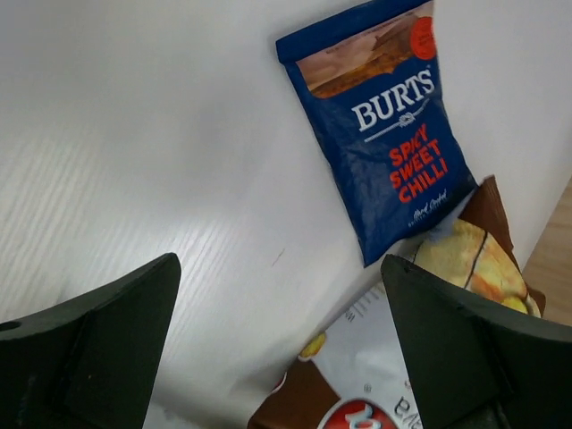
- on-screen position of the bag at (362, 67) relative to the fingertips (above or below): above
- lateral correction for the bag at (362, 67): right
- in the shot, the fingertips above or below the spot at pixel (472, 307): above
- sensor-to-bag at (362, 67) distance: 25 centimeters
